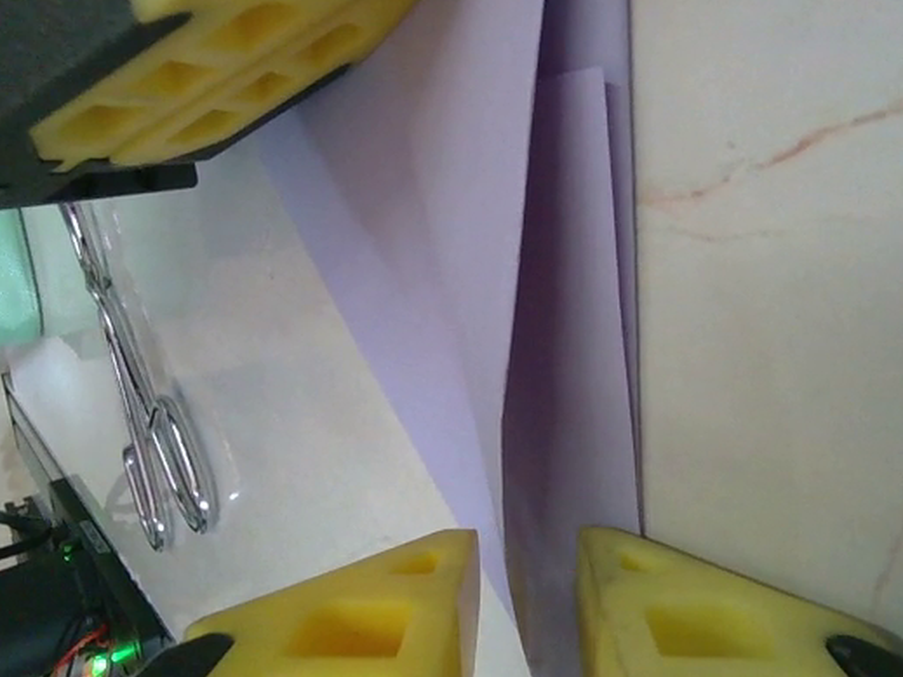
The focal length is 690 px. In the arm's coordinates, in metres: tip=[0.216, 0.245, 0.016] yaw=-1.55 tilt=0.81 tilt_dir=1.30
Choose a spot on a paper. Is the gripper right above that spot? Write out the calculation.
Paper: pixel (397, 169)
Spot straight below the gripper: (557, 546)
Error right in the image ≈ -0.033 m
Error up in the image ≈ 0.052 m
Image right, in the arm's axes = (cos(yaw), sin(yaw)) = (cos(-1.55), sin(-1.55)) = (0.021, -1.000)
Image up, in the arm's axes = (-sin(yaw), cos(yaw)) = (1.000, 0.021)
Move = error right * image right + error up * image up = -0.033 * (0.021, -1.000) + 0.052 * (1.000, 0.021) = (0.051, 0.034) m
Target = tip + move = (0.216, 0.245) + (0.051, 0.034) = (0.267, 0.279) m
Distance to move = sqrt(0.051^2 + 0.034^2) = 0.061 m
Lined up (within 0.02 m)? 0.061 >= 0.02, so no
